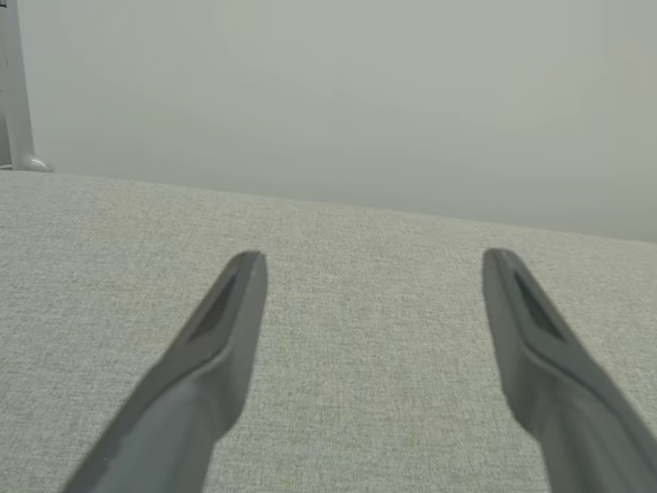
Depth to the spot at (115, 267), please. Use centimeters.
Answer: Approximately 33.5 centimeters
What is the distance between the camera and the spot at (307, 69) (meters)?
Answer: Approximately 0.627 meters
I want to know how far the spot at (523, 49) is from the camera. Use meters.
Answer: Approximately 0.606 meters
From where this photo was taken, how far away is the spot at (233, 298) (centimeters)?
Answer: Approximately 9.3 centimeters
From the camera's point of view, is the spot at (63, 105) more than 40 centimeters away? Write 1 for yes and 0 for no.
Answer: 1
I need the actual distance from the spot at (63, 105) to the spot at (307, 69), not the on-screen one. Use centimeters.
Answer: Approximately 29.8 centimeters
